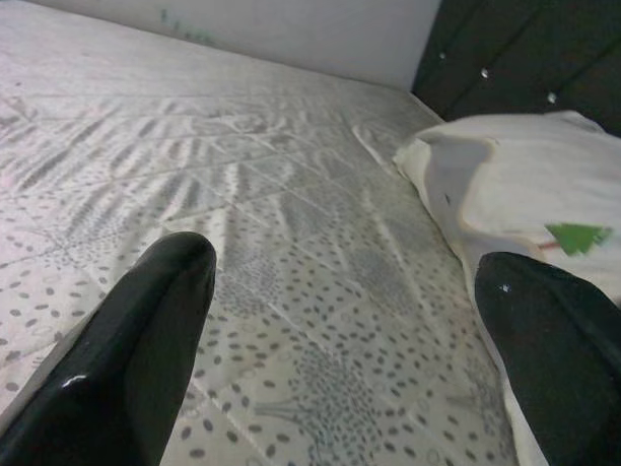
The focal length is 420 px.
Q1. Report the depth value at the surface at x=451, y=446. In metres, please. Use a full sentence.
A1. The surface at x=451, y=446 is at a depth of 0.292 m.

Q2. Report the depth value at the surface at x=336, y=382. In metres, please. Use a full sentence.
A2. The surface at x=336, y=382 is at a depth of 0.314 m.

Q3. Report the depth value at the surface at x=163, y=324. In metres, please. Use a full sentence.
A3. The surface at x=163, y=324 is at a depth of 0.072 m.

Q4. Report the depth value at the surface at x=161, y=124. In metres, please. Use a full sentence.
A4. The surface at x=161, y=124 is at a depth of 0.671 m.

